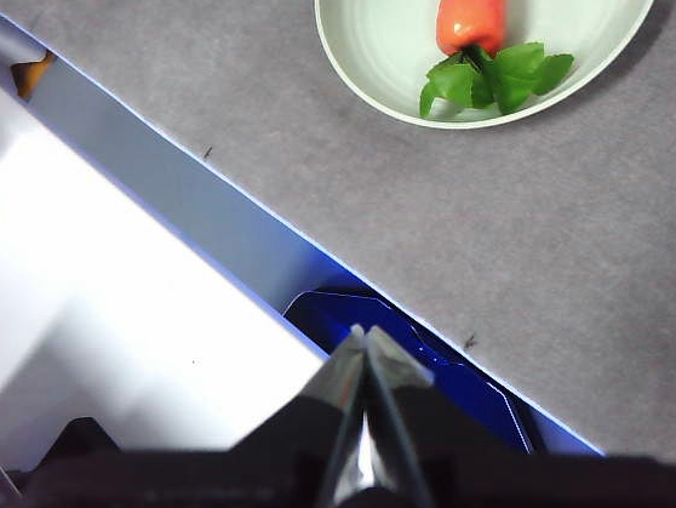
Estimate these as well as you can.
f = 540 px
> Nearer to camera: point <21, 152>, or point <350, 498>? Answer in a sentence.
Point <350, 498> is nearer the lens.
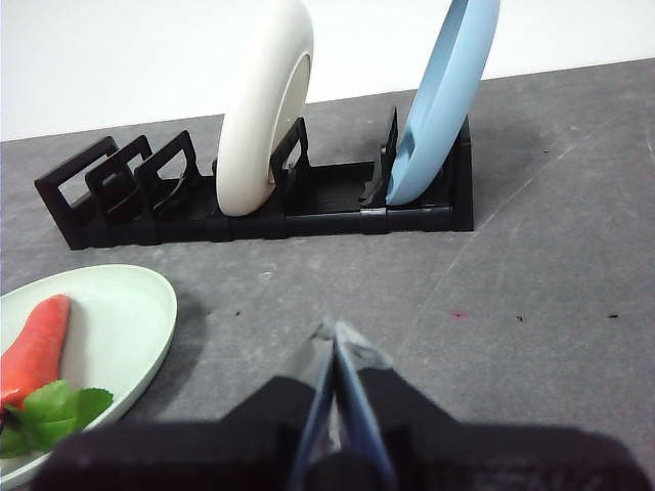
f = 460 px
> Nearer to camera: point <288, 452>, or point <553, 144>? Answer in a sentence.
Point <288, 452> is nearer the lens.
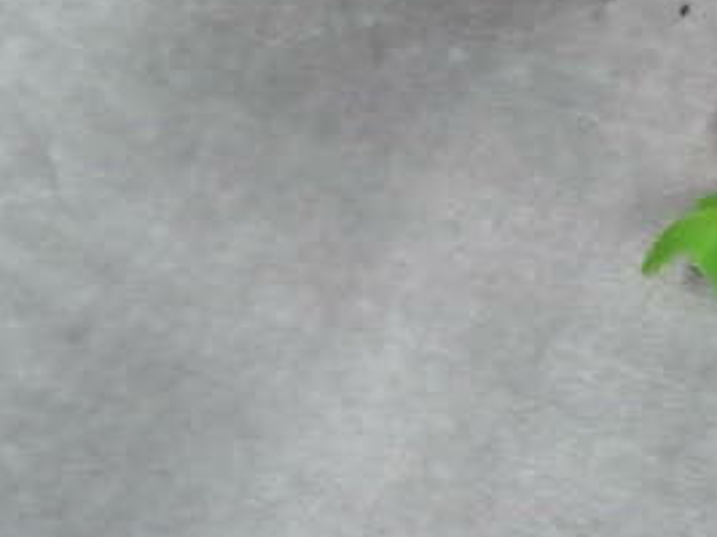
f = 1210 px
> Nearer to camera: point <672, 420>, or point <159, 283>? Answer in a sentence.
Point <672, 420> is nearer the lens.
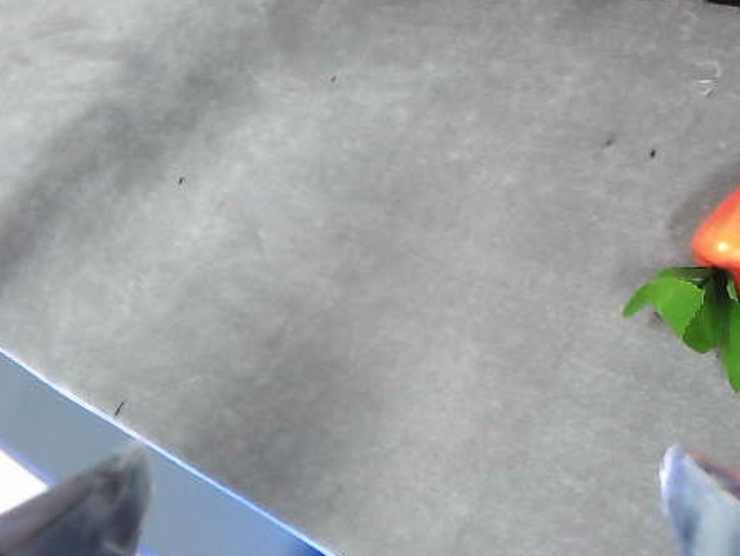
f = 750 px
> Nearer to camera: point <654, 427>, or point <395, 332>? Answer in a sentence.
Point <654, 427> is nearer the lens.
